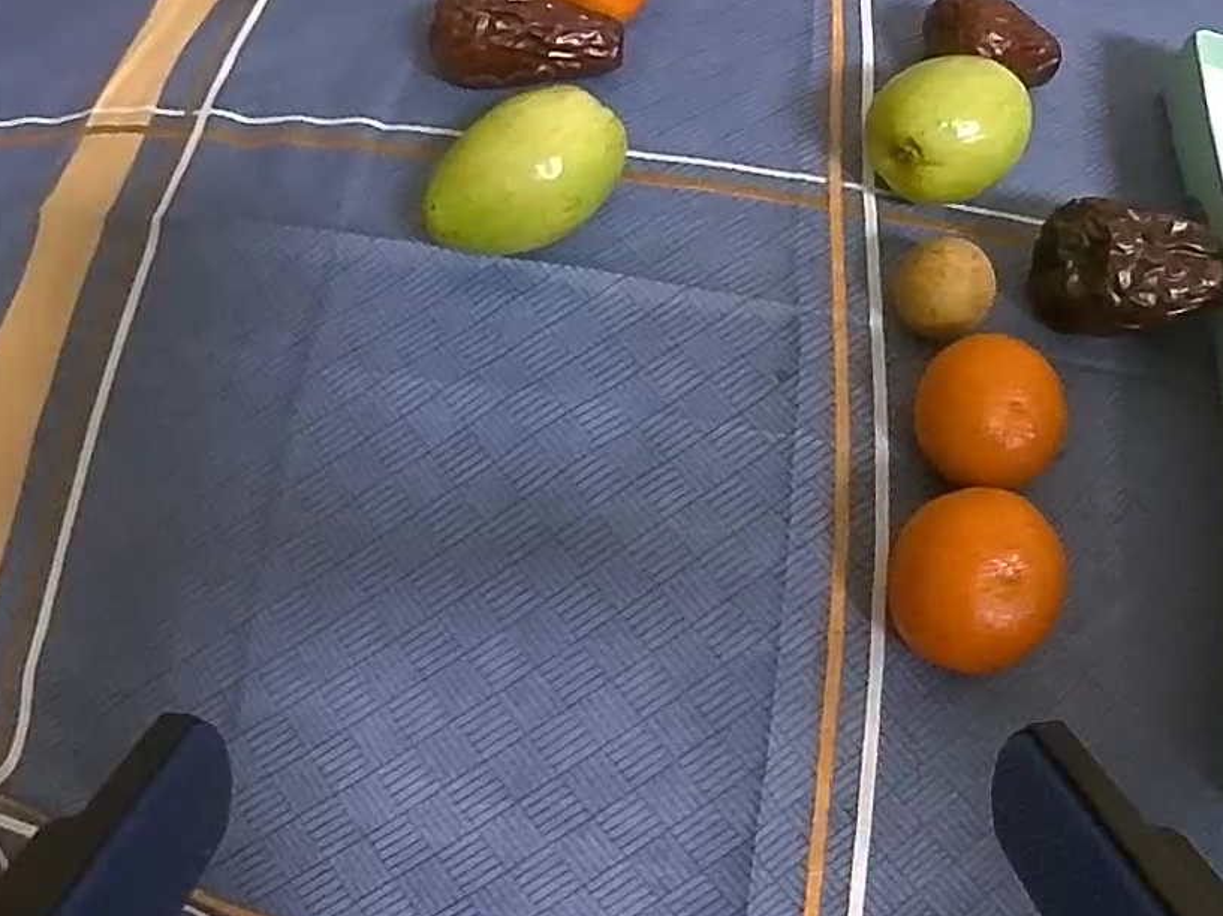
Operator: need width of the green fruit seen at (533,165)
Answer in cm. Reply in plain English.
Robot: The real-world width of the green fruit seen at (533,165) is close to 3.5 centimeters.
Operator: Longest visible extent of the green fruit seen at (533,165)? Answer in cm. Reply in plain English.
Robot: Judging from the image, the green fruit seen at (533,165) is about 5.0 centimeters long.
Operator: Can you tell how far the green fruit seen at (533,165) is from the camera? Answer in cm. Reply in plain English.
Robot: The green fruit seen at (533,165) is at a depth of 20.6 centimeters.
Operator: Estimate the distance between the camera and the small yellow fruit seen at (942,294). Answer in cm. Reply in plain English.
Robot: In this image, the depth of the small yellow fruit seen at (942,294) is roughly 20.4 centimeters.
